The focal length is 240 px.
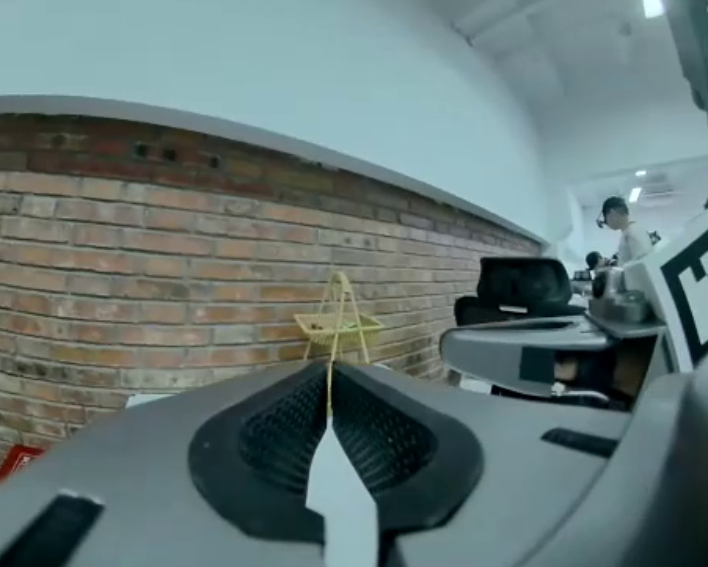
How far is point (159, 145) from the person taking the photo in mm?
411

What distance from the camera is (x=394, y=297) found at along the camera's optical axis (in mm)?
928

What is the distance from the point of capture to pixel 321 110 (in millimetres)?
541

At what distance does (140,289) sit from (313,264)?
18.56 inches

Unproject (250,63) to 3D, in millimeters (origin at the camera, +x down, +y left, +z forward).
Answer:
(-547, 249, 407)

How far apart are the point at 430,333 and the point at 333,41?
3.995 ft

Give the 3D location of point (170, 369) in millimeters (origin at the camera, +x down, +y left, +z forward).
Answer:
(235, 453, 491)

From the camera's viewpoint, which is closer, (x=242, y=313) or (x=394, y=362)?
(x=242, y=313)

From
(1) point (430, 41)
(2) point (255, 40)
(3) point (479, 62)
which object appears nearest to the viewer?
(2) point (255, 40)

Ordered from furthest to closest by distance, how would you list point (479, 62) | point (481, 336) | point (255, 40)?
1. point (479, 62)
2. point (255, 40)
3. point (481, 336)

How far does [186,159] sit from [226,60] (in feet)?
0.899

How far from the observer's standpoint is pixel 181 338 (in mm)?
504

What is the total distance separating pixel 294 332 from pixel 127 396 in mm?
489

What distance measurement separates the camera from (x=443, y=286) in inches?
44.24

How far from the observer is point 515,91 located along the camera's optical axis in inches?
65.30

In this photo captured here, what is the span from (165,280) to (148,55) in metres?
0.543

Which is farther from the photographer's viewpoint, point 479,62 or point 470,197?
point 479,62

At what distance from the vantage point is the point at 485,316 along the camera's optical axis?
0.828 metres

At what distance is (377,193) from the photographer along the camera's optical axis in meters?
0.836

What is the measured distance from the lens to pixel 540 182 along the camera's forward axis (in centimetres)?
189.6

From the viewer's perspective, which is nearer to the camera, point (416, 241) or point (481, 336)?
point (481, 336)

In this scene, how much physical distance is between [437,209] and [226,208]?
0.902 meters

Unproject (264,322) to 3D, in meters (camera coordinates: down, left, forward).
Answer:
(0.113, 0.245, 0.632)
